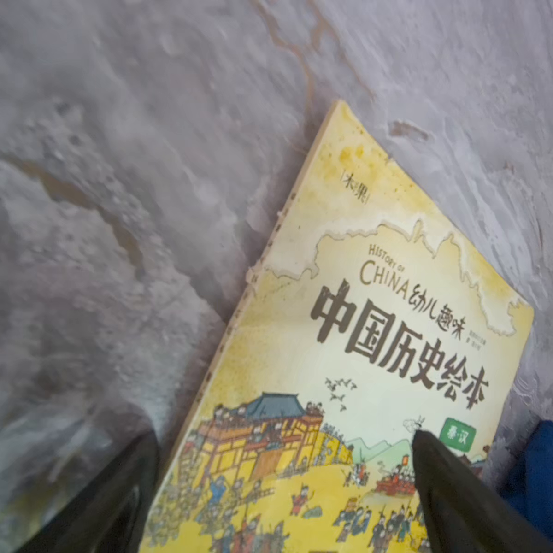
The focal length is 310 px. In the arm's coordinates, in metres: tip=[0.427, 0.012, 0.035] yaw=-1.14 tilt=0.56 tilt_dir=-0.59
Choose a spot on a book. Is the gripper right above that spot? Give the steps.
Book: pixel (375, 337)
Going straight down, the gripper lands at: (259, 411)
Error right in the image ~ 0.055 m
Error up in the image ~ 0.015 m
Image right, in the arm's axes = (cos(yaw), sin(yaw)) = (cos(-1.14), sin(-1.14)) = (0.418, -0.909)
Image up, in the arm's axes = (-sin(yaw), cos(yaw)) = (0.909, 0.418)
Move = error right * image right + error up * image up = 0.055 * (0.418, -0.909) + 0.015 * (0.909, 0.418) = (0.037, -0.044) m
Target = tip + move = (0.427, 0.012) + (0.037, -0.044) = (0.464, -0.032) m
Distance to move = sqrt(0.037**2 + (-0.044)**2) = 0.057 m
Lined up (within 0.02 m)? 0.057 >= 0.02, so no
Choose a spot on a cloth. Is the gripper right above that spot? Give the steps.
Cloth: pixel (547, 492)
Going straight down, the gripper lands at: (259, 411)
Error right in the image ~ 0.207 m
Error up in the image ~ -0.114 m
Image right, in the arm's axes = (cos(yaw), sin(yaw)) = (cos(-1.14), sin(-1.14)) = (0.418, -0.909)
Image up, in the arm's axes = (-sin(yaw), cos(yaw)) = (0.909, 0.418)
Move = error right * image right + error up * image up = 0.207 * (0.418, -0.909) + (-0.114) * (0.909, 0.418) = (-0.017, -0.236) m
Target = tip + move = (0.427, 0.012) + (-0.017, -0.236) = (0.410, -0.224) m
Distance to move = sqrt((-0.017)**2 + (-0.236)**2) = 0.237 m
Lined up (within 0.02 m)? 0.237 >= 0.02, so no
